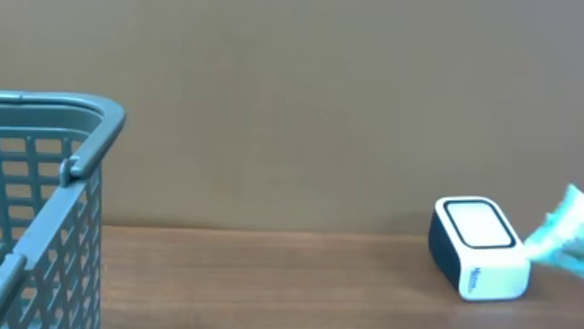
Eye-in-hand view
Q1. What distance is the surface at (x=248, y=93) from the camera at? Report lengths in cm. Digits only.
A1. 70

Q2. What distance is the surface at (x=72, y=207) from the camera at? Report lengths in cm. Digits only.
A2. 27

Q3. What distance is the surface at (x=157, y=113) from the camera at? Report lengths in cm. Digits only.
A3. 70

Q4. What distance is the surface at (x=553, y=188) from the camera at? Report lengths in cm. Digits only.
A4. 79

